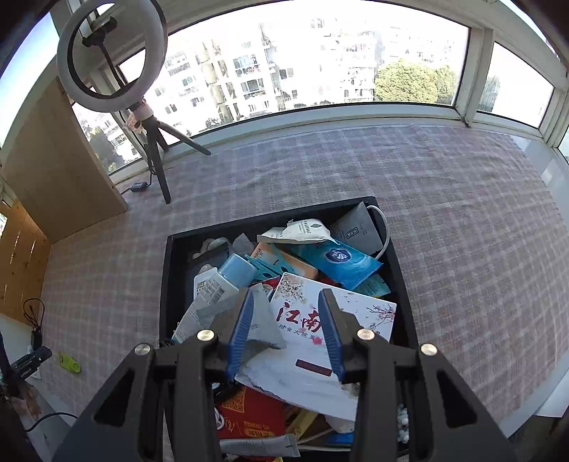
How far back from the lens is pixel 122,189 in m? Just the number.
Answer:
0.496
How far back from the lens is pixel 290,112 in m? Just the number.
Answer:
0.473
How far back from the lens is pixel 384,291 in m? Just the number.
Answer:
0.244
How far back from the lens is pixel 423,253 in m? Just the number.
Answer:
0.288
